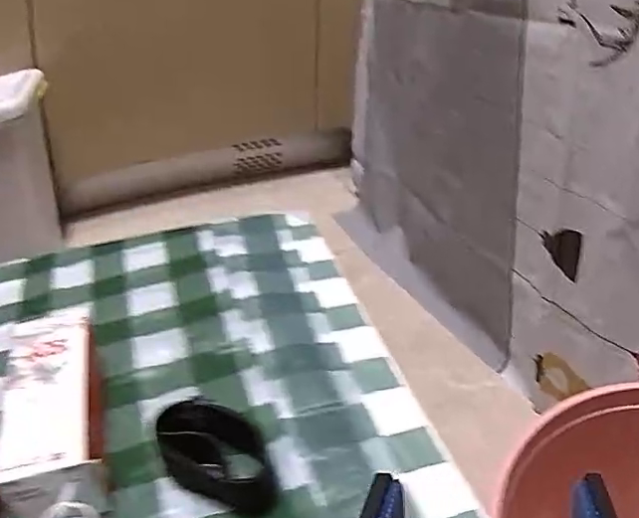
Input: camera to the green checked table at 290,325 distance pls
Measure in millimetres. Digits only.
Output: 384
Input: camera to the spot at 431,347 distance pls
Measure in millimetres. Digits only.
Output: 839
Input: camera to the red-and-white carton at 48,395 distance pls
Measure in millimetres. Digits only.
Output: 288
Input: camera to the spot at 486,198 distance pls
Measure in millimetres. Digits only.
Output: 733
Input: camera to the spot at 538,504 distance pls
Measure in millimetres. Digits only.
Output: 354
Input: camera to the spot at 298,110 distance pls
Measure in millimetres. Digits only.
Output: 1249
